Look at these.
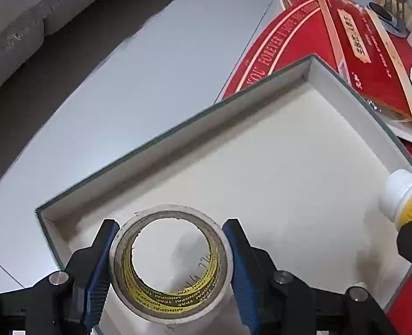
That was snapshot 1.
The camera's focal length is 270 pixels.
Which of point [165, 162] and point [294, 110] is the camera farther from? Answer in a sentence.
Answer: The farther one is point [294, 110].
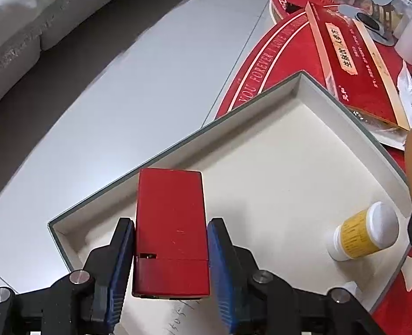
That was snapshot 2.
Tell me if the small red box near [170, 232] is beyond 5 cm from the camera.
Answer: Yes
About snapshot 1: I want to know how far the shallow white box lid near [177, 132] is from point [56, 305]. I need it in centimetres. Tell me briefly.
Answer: Close to 14.6 cm.
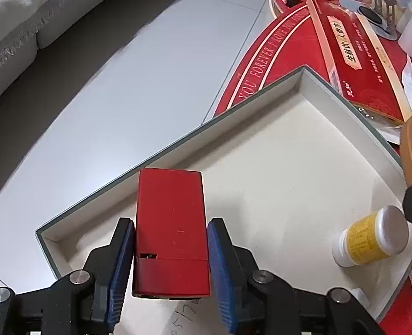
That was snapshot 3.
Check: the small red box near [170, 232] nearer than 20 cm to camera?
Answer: Yes
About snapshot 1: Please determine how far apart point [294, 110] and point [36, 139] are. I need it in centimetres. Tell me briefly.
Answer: Around 71.2 cm.
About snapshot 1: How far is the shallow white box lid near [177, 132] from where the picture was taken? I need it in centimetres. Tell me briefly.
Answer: About 18.8 cm from the camera.
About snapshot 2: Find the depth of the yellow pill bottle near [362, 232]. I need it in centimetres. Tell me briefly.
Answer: Approximately 16.5 cm.
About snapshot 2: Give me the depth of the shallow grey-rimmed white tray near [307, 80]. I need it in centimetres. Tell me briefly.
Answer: Maybe 26.8 cm.
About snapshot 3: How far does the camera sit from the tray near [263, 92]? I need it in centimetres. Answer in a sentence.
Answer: Its depth is about 23.1 cm.
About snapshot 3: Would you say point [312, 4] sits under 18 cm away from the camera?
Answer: No
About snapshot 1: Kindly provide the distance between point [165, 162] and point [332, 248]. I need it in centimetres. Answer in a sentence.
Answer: I get 15.1 cm.
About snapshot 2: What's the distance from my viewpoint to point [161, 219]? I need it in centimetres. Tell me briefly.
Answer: Somewhere near 12.0 cm.
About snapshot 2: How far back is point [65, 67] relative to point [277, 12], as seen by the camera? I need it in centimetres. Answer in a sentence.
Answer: I'd say 26.1 cm.
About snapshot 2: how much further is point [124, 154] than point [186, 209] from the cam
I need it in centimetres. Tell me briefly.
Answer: By about 59.5 cm.
